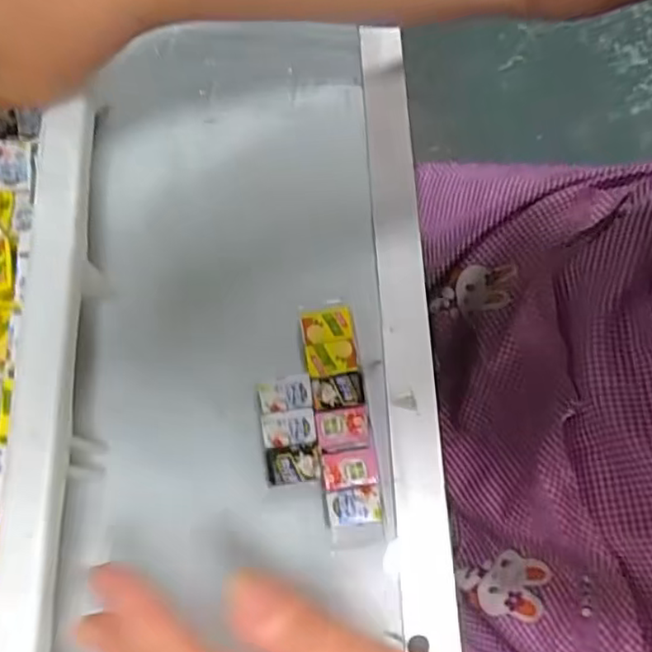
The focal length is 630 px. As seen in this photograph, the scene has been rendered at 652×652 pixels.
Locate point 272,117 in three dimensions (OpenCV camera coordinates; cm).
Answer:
(-3.1, -12.1, 36.4)

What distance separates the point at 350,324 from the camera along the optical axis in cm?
31.9

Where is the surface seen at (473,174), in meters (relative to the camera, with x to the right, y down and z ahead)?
(0.110, -0.113, 0.468)

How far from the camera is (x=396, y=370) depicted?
316 mm

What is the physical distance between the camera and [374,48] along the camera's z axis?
1.215 feet

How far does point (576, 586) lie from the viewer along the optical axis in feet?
1.07

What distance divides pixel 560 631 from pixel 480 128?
0.97 metres

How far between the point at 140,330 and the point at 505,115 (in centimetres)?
96.4

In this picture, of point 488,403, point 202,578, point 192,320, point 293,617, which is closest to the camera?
point 293,617

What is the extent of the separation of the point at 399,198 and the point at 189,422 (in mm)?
165

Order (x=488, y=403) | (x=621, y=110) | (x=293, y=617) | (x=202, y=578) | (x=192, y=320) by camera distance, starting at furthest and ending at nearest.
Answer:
(x=621, y=110), (x=488, y=403), (x=192, y=320), (x=202, y=578), (x=293, y=617)

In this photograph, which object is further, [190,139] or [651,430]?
[190,139]

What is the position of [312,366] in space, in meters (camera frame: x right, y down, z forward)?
(-0.007, 0.020, 0.314)

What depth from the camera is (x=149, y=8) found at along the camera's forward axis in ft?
0.84

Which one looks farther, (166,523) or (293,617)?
(166,523)

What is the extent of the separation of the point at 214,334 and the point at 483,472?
0.17 metres

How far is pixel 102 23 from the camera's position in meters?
0.26

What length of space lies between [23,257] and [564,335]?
0.900ft

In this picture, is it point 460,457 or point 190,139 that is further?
point 460,457

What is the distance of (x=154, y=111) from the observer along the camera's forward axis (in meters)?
0.36

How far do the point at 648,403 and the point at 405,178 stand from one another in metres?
0.17

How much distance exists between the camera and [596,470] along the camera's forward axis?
0.994 feet

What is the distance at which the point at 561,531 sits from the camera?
316 mm
